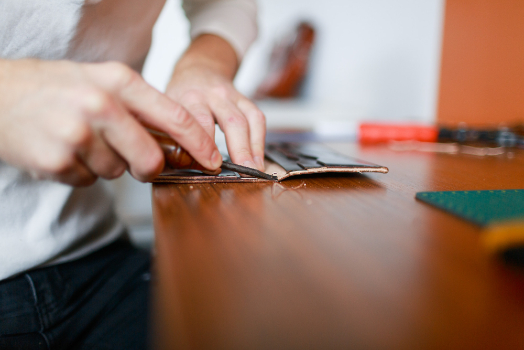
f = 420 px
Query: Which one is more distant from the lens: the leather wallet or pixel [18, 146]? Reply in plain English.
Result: Probably the leather wallet.
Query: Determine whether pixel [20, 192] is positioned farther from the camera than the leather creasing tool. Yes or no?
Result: Yes.
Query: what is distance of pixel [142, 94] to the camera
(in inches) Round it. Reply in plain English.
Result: Its depth is about 11 inches.
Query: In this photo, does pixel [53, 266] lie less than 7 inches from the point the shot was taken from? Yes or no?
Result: No.
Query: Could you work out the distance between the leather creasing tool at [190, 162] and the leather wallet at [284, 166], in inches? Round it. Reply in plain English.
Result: Around 3 inches.
